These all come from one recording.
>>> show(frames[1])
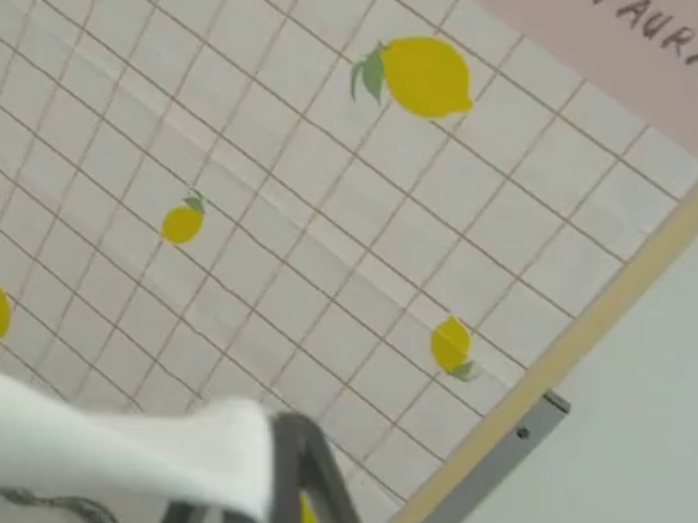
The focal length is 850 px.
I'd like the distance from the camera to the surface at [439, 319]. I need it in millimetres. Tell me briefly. That's 644 millimeters.
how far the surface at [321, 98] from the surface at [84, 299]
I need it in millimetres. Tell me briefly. The distance is about 282 millimeters.
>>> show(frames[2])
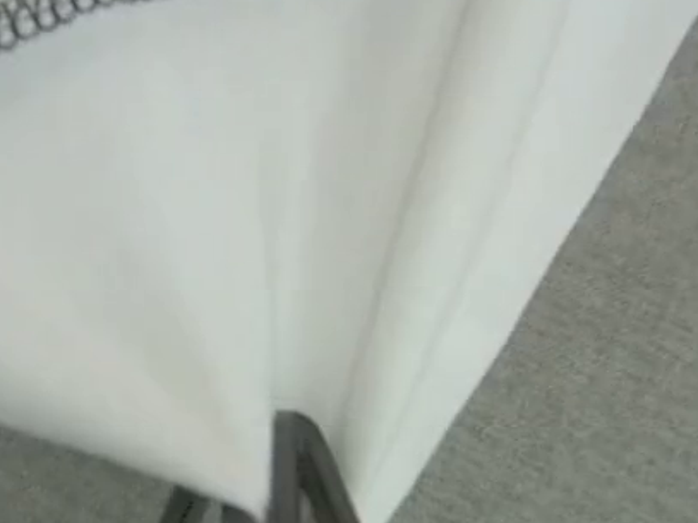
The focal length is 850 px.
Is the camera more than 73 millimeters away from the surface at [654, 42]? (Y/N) Y
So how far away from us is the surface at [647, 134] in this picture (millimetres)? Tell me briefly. Looks like 160 millimeters.
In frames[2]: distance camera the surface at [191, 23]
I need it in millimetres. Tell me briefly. I'd estimate 138 millimeters.
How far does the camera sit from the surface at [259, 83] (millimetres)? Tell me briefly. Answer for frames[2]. I'd estimate 137 millimeters.
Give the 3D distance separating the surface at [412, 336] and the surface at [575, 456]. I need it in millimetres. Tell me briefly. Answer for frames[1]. ~265 millimeters
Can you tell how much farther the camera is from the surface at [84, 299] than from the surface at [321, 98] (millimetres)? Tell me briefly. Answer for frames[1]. 99 millimeters farther.
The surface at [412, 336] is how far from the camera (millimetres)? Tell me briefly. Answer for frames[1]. The camera is 654 millimeters from the surface at [412, 336].
